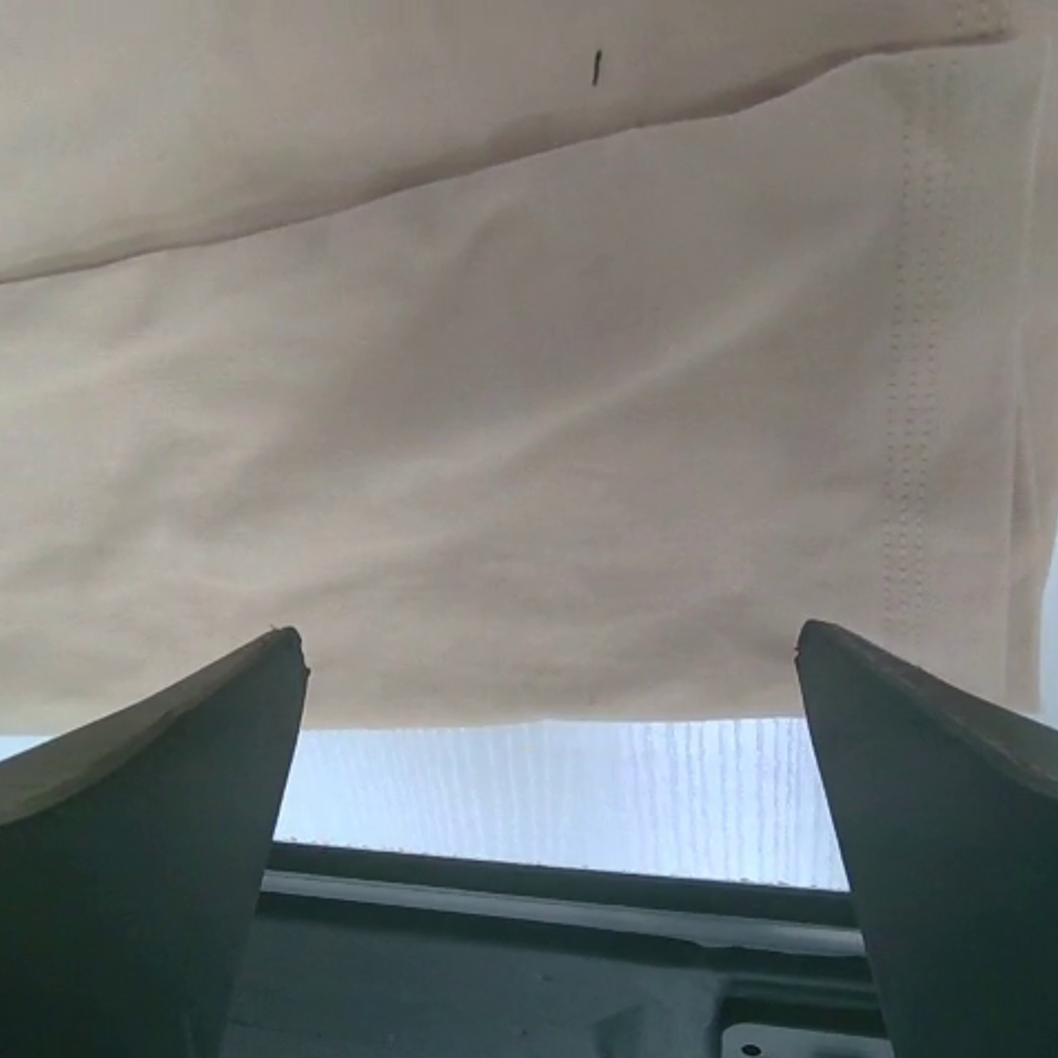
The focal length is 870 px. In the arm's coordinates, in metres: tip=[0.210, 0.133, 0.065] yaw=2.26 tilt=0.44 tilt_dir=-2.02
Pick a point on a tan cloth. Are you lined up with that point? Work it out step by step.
Tan cloth: at (546, 426)
Spot straight below the gripper: (598, 510)
Gap right in the image ≈ -0.012 m
Gap up in the image ≈ 0.019 m
Image right, in the arm's axes = (cos(yaw), sin(yaw)) = (cos(2.26), sin(2.26)) = (-0.636, 0.772)
Image up, in the arm's axes = (-sin(yaw), cos(yaw)) = (-0.772, -0.636)
Move = gap right * image right + gap up * image up = -0.012 * (-0.636, 0.772) + 0.019 * (-0.772, -0.636) = (-0.007, -0.021) m
Target = tip + move = (0.210, 0.133) + (-0.007, -0.021) = (0.203, 0.112) m
Length of the move = sqrt((-0.007)^2 + (-0.021)^2) = 0.022 m
Lined up (within 0.02 m)? 0.022 >= 0.02, so no
